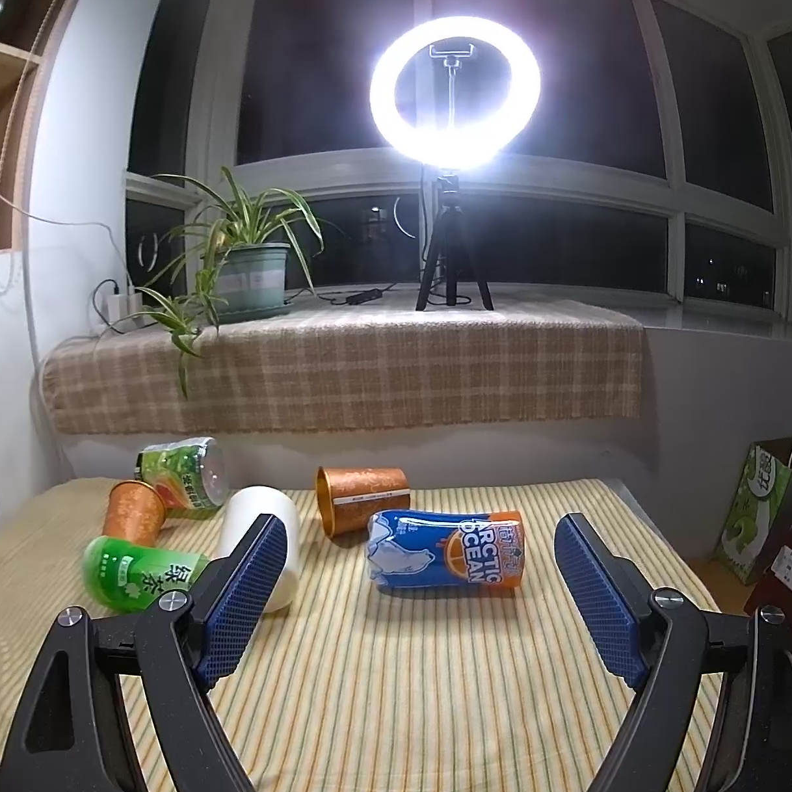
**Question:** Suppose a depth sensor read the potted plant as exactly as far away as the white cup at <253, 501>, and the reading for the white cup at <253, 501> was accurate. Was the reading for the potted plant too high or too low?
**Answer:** Too low

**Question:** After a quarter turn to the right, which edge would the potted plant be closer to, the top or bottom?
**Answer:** Top

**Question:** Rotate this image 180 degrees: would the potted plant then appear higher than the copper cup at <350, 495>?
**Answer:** No

